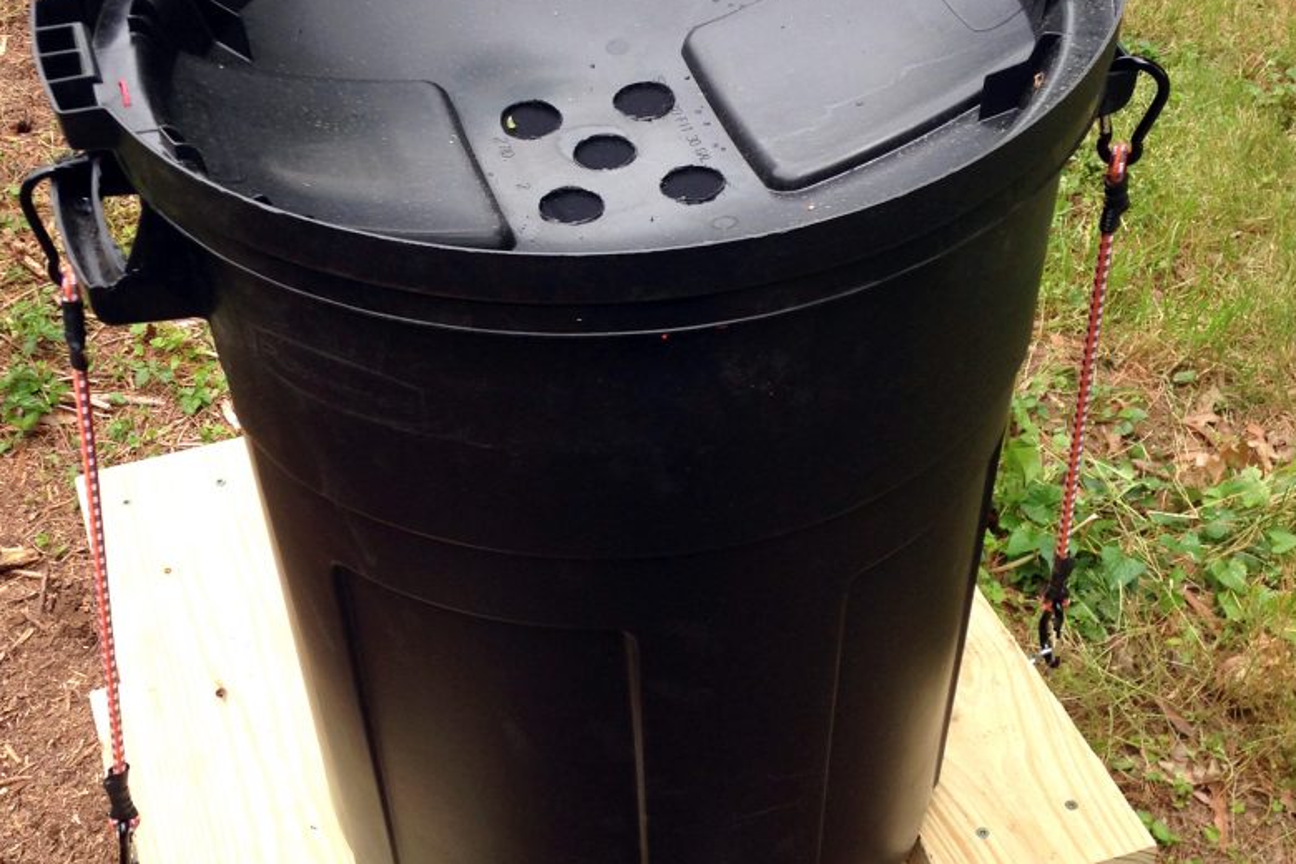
**What does the metal hook clip at (1122,97) measure lengthwise? Give it in cm.**
7 centimetres

**Depth of the black barrel lid from the viewer? Give it in cm.**
155 centimetres

**Teleop here, how wide is the metal hook clip at (1122,97) so I can set the jaws? Give it in cm.**
4 centimetres

**what depth is the metal hook clip at (1122,97) at
Give it in cm.**
146 centimetres

**What's the camera's distance to the red and black bungee cord at (1095,329)? Give it in cm.**
161 centimetres

